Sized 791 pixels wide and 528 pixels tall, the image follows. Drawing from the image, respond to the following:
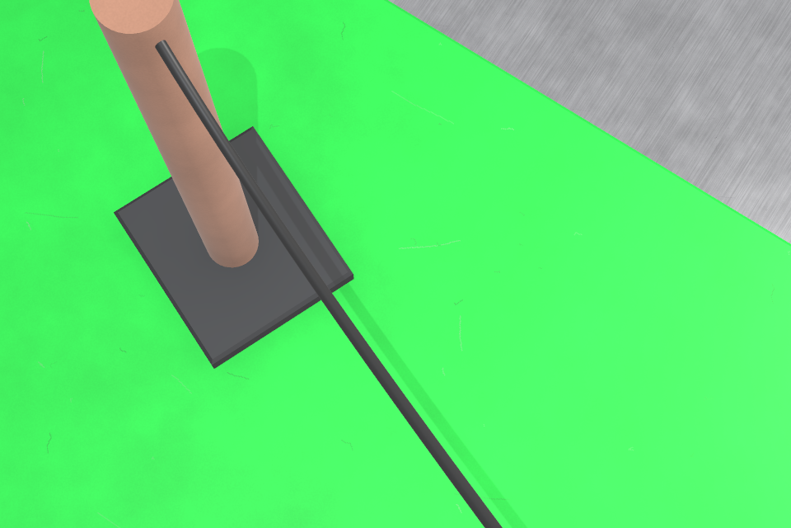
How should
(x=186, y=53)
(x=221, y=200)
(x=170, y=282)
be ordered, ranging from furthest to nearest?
(x=170, y=282) → (x=221, y=200) → (x=186, y=53)

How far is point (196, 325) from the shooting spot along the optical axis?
0.764m

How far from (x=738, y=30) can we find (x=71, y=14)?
105.8cm

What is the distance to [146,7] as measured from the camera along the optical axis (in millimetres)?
476

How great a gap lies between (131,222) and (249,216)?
8.6 cm

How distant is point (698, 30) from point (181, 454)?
43.65 inches

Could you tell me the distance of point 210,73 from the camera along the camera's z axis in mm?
815

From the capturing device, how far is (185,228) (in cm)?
77.7

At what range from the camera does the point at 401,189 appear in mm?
798

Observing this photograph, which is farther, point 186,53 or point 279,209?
point 279,209

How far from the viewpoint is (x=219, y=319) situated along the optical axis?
765mm

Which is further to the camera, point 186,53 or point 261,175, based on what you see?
point 261,175

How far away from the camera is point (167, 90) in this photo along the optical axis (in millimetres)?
524

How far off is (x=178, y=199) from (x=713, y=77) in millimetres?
1038

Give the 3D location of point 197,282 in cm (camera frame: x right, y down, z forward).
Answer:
(-10.5, 1.0, 77.0)

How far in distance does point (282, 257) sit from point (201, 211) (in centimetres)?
10.8

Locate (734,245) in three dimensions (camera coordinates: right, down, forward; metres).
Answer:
(0.185, -0.010, 0.791)

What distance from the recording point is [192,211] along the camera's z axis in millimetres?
680

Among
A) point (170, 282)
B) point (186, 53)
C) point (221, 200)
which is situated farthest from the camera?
point (170, 282)

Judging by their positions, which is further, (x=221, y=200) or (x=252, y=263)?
(x=252, y=263)

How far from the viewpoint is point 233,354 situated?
76.9cm

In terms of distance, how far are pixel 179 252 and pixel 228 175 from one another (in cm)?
13.9

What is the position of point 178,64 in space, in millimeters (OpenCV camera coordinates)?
(-73, -67, 489)
